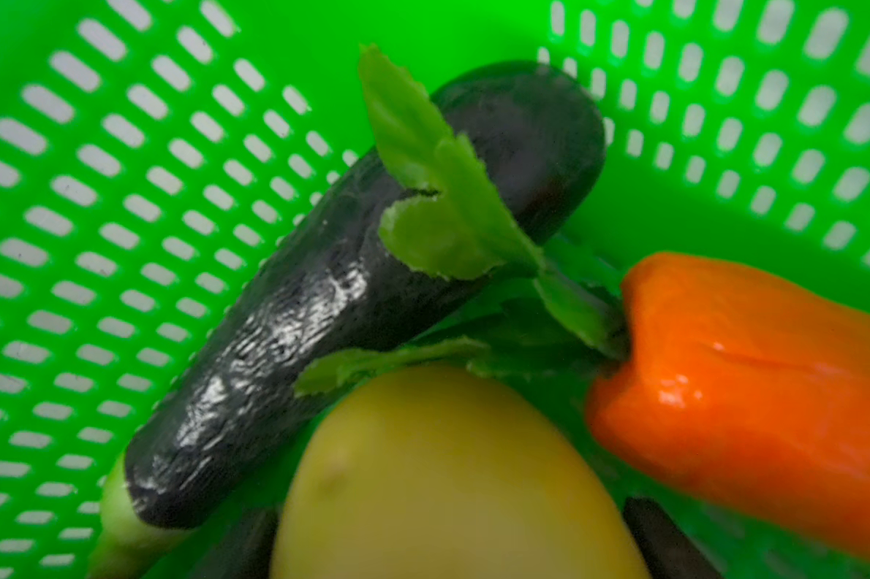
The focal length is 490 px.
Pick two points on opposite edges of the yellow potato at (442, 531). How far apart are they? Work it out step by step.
Physical span ~ 5.2 cm
Opposite edges: (275, 531), (629, 531)
Span in the image = 629 - 275 = 354 px
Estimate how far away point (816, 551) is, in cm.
9.6
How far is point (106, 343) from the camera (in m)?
0.113
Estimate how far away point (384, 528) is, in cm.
6.5
